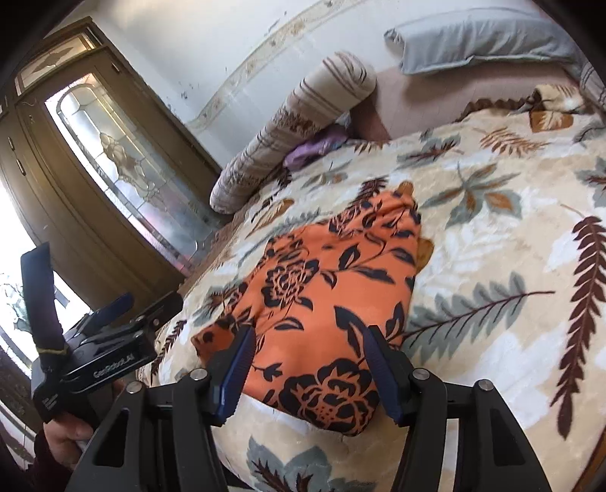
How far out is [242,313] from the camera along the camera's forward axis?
258 millimetres

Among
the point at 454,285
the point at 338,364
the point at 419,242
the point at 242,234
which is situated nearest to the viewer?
the point at 338,364

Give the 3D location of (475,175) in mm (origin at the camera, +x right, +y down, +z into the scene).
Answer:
(259, -140, 268)

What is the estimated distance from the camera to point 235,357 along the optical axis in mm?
89

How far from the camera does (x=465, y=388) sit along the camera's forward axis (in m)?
0.065

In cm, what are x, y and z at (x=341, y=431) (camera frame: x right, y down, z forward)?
(2.3, 11.1, 12.6)

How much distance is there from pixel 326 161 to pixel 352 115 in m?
0.177

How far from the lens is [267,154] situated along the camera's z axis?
62.6 centimetres

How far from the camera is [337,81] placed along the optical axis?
407 mm

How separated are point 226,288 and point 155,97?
1.287 metres

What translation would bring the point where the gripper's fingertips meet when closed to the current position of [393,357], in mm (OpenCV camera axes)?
(35, 1, -44)

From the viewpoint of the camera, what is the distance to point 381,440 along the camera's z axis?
0.431 feet

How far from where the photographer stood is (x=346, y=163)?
0.572 m

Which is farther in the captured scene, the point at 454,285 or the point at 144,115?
the point at 144,115

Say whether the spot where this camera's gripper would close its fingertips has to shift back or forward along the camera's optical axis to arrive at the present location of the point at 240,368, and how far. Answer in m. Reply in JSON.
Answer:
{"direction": "back", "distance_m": 0.040}

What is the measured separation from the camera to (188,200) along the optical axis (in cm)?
106.4

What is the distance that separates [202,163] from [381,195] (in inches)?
46.91

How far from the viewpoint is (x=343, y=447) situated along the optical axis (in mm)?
143

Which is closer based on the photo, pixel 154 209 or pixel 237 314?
pixel 237 314

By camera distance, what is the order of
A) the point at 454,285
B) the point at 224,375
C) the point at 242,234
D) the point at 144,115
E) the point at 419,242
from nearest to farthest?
the point at 224,375 < the point at 454,285 < the point at 419,242 < the point at 242,234 < the point at 144,115

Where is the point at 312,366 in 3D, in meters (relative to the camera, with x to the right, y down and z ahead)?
(0.004, 0.074, 0.160)

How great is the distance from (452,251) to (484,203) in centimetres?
9.6

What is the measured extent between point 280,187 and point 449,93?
597mm

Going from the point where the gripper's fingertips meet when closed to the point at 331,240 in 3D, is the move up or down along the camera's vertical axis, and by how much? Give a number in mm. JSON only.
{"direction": "up", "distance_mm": 67}

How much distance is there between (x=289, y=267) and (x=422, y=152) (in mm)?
381

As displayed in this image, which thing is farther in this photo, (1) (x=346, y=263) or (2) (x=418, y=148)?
(2) (x=418, y=148)

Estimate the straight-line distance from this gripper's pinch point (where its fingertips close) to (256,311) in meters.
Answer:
0.139
